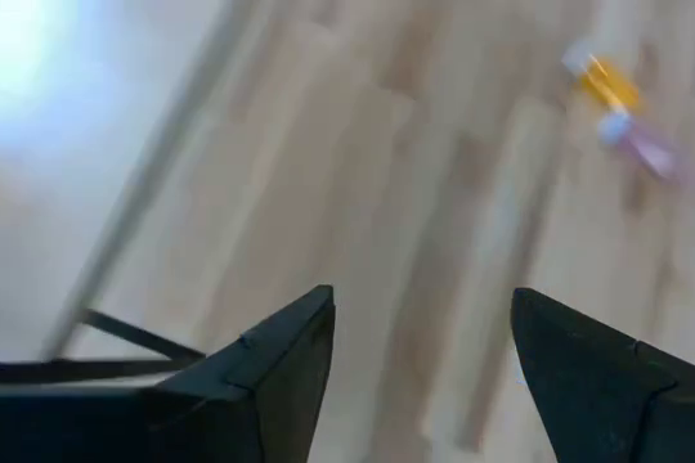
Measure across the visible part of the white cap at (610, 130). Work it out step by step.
Actual size ~ 2.8 cm
Endpoints: (601, 139), (627, 114)
Size in pixels = sqrt((627 - 601)**2 + (139 - 114)**2) = 36 px
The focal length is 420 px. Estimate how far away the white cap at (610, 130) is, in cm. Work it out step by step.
Depth = focal length * actual size / size in pixels = 420 * 2.8 / 36 = 32.7 cm
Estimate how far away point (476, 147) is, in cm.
34.0
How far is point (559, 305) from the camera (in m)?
0.092
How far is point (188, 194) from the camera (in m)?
0.333
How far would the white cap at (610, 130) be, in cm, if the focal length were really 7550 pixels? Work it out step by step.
Depth = focal length * actual size / size in pixels = 7550 * 2.8 / 36 = 587.2 cm
